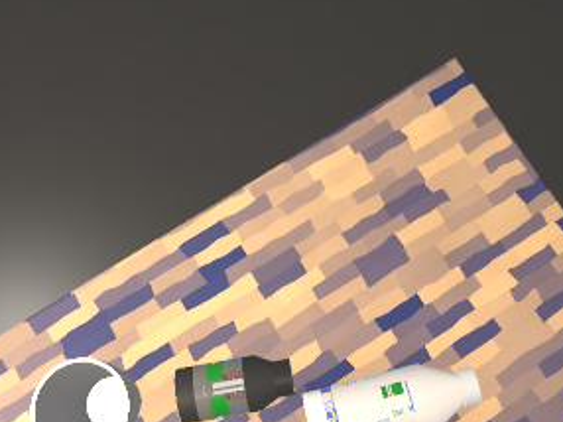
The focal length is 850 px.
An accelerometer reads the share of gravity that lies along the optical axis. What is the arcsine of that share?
79°
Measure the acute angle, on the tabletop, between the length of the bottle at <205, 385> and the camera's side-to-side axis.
9°
